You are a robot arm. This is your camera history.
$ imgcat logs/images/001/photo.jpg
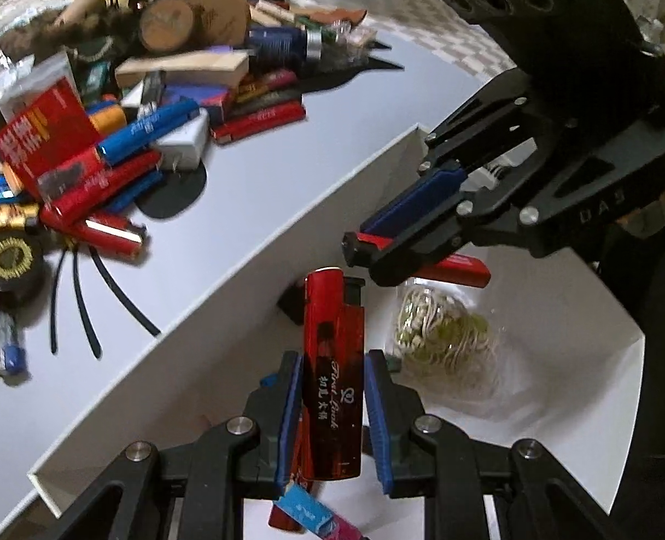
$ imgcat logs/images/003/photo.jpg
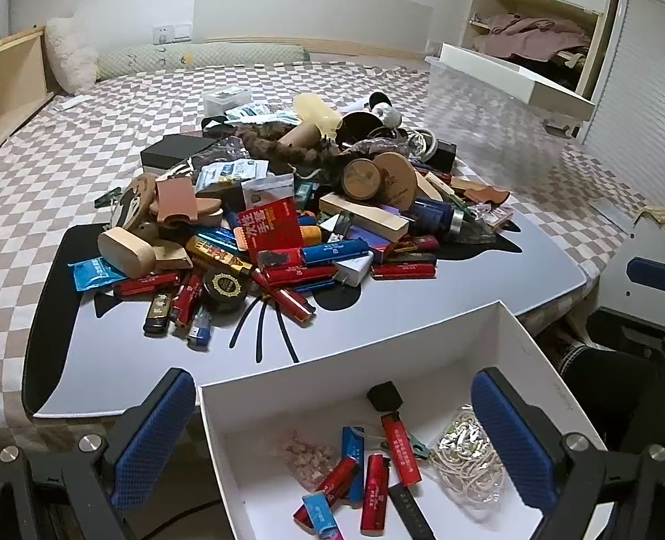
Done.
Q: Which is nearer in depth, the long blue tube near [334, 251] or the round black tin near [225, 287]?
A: round black tin
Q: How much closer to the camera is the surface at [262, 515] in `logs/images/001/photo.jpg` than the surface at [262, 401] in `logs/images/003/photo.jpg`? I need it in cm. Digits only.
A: 10.7
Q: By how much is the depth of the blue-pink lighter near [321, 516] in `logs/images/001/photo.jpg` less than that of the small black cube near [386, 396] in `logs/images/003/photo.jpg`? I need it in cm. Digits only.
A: 17.1
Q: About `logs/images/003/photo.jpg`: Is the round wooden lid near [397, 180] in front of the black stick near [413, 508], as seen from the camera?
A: no
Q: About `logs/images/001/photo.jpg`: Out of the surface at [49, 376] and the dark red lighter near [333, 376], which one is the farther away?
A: surface at [49, 376]
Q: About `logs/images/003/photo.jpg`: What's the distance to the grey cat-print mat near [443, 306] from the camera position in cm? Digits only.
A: 33.7
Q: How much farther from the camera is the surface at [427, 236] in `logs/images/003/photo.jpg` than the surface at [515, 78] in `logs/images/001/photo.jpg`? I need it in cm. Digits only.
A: 28.0
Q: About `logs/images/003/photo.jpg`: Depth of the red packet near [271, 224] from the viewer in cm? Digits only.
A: 32.8
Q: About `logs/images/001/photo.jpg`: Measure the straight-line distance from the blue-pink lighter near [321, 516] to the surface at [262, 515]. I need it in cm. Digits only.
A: 3.7
